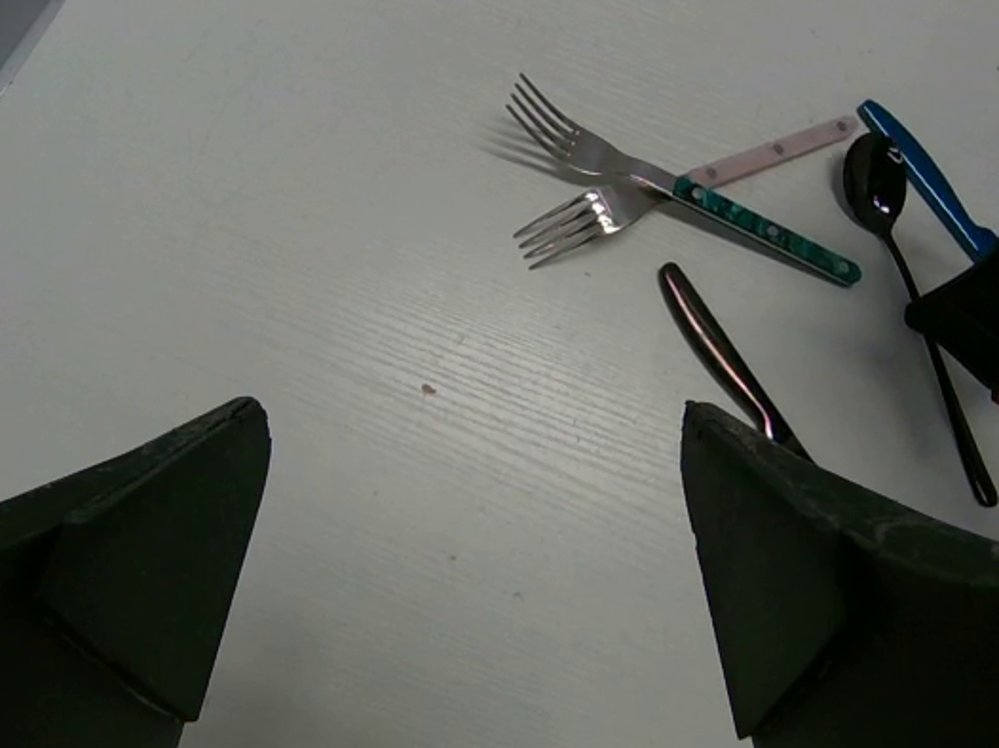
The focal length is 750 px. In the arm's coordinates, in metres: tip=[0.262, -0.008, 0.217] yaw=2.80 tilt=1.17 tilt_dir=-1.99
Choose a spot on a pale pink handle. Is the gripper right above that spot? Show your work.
Pale pink handle: at (775, 152)
Spot straight below the gripper: (407, 490)
Error right in the image ~ 0.196 m
Error up in the image ~ 0.186 m
Image right, in the arm's axes = (cos(yaw), sin(yaw)) = (cos(2.80), sin(2.80)) = (-0.942, 0.335)
Image up, in the arm's axes = (-sin(yaw), cos(yaw)) = (-0.335, -0.942)
Move = error right * image right + error up * image up = 0.196 * (-0.942, 0.335) + 0.186 * (-0.335, -0.942) = (-0.247, -0.110) m
Target = tip + move = (0.262, -0.008) + (-0.247, -0.110) = (0.015, -0.118) m
Distance to move = sqrt((-0.247)**2 + (-0.110)**2) = 0.270 m
Lined up (within 0.02 m)? 0.270 >= 0.02, so no
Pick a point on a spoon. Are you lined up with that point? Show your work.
Spoon: at (874, 171)
Spot straight below the gripper: (407, 490)
Error right in the image ~ 0.246 m
Error up in the image ~ 0.173 m
Image right, in the arm's axes = (cos(yaw), sin(yaw)) = (cos(2.80), sin(2.80)) = (-0.942, 0.335)
Image up, in the arm's axes = (-sin(yaw), cos(yaw)) = (-0.335, -0.942)
Move = error right * image right + error up * image up = 0.246 * (-0.942, 0.335) + 0.173 * (-0.335, -0.942) = (-0.290, -0.081) m
Target = tip + move = (0.262, -0.008) + (-0.290, -0.081) = (-0.028, -0.089) m
Distance to move = sqrt((-0.290)**2 + (-0.081)**2) = 0.301 m
Lined up (within 0.02 m)? 0.301 >= 0.02, so no
